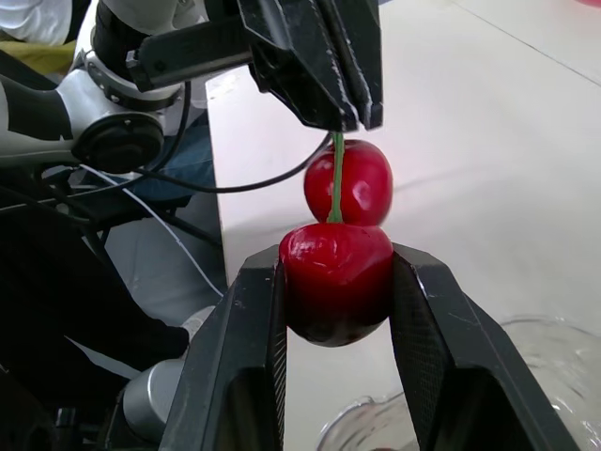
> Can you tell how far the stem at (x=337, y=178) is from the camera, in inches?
Estimated at 3.9 inches.
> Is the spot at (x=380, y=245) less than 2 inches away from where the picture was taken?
no
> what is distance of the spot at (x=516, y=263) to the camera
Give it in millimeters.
258 millimeters.
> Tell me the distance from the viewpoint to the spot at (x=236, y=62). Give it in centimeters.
I'd estimate 14.1 centimeters.
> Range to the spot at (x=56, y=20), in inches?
The depth is 47.5 inches.
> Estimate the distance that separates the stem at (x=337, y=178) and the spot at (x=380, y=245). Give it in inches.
Somewhere around 0.9 inches.
